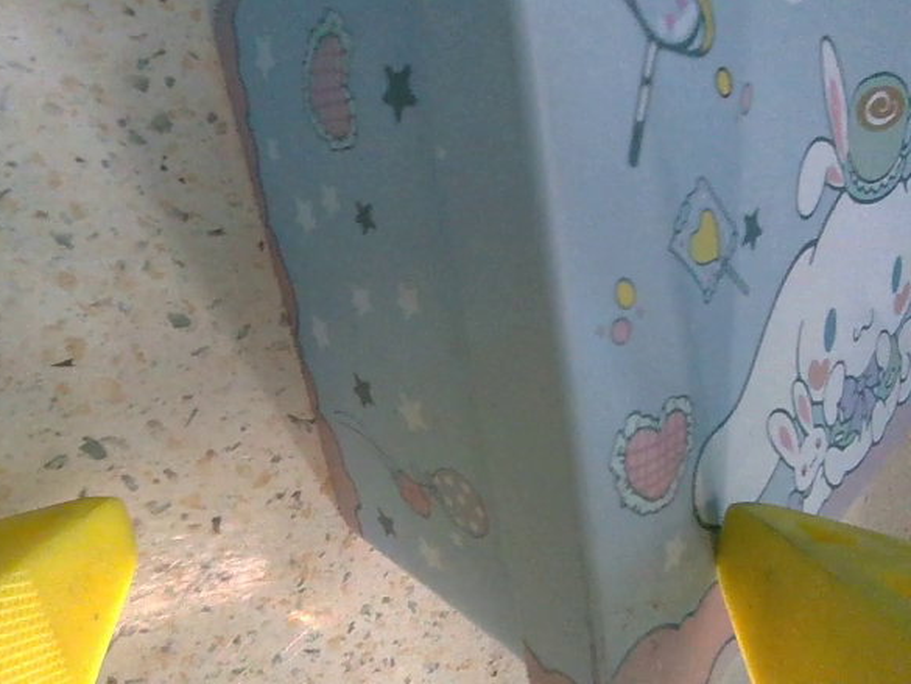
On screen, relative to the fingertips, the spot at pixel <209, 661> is lower.
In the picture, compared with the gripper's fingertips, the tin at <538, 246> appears higher.
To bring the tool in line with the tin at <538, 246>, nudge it right.
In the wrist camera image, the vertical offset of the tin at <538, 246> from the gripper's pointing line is 50 millimetres up.
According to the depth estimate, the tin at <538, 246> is 62 millimetres from the camera.
